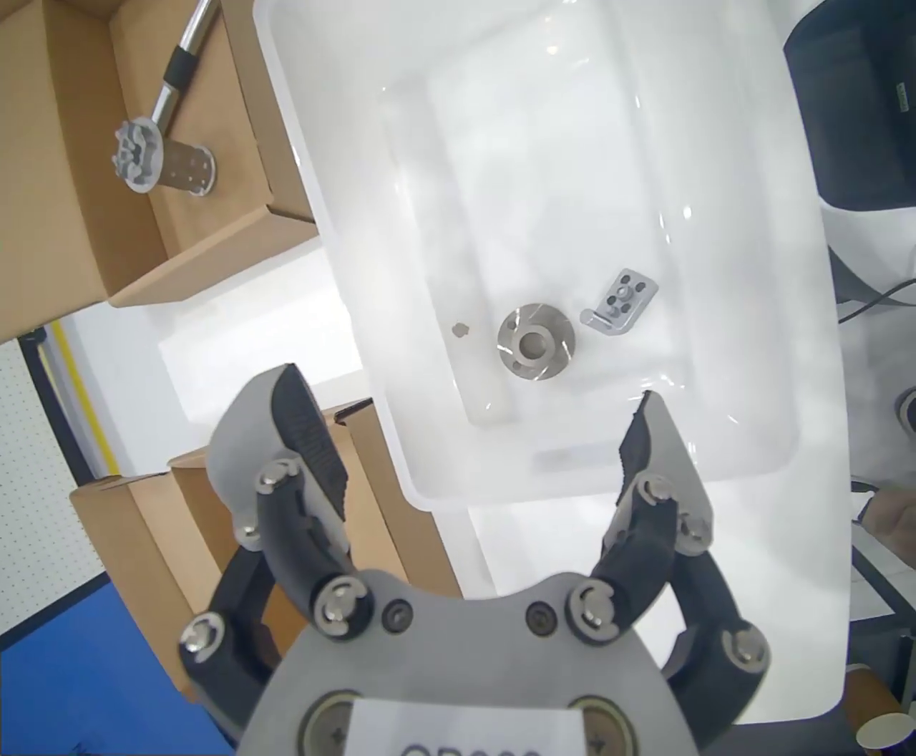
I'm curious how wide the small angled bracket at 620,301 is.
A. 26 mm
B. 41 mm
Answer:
A
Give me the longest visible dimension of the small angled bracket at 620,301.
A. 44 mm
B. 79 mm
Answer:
A
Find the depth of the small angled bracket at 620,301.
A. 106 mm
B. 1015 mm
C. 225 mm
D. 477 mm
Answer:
C
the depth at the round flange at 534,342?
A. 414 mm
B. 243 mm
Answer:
B
